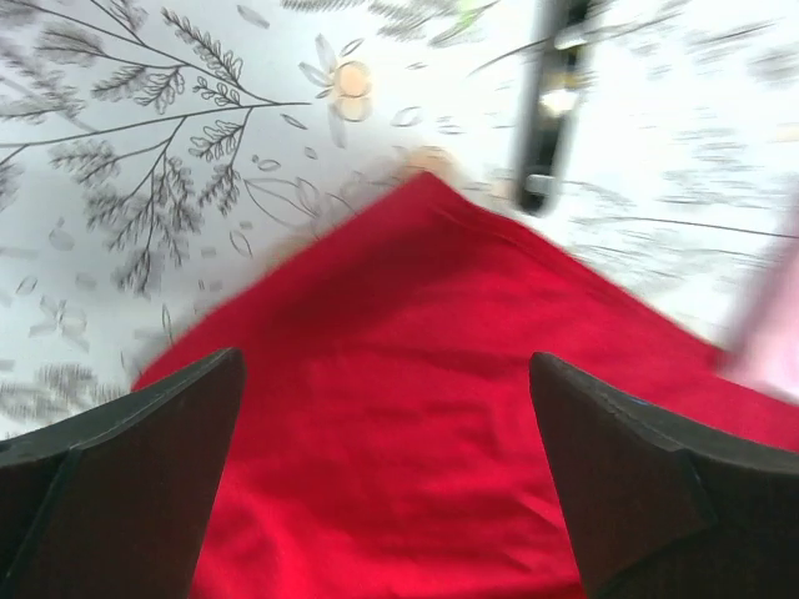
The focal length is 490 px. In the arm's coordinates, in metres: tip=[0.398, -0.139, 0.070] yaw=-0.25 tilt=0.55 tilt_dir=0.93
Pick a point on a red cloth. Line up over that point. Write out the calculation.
Red cloth: at (387, 474)
Spot straight below the gripper: (361, 311)
Offset right in the picture: about 0.011 m
Offset up in the picture: about -0.083 m
Picture right, in the arm's axes = (cos(yaw), sin(yaw)) = (cos(-0.25), sin(-0.25)) = (0.969, -0.247)
Picture up, in the arm's axes = (-sin(yaw), cos(yaw)) = (0.247, 0.969)
Move = offset right * picture right + offset up * picture up = 0.011 * (0.969, -0.247) + (-0.083) * (0.247, 0.969) = (-0.010, -0.083) m
Goal = tip + move = (0.398, -0.139) + (-0.010, -0.083) = (0.388, -0.222) m
Distance to move = sqrt((-0.010)^2 + (-0.083)^2) = 0.084 m
Already lined up (within 0.02 m)? 0.084 >= 0.02, so no
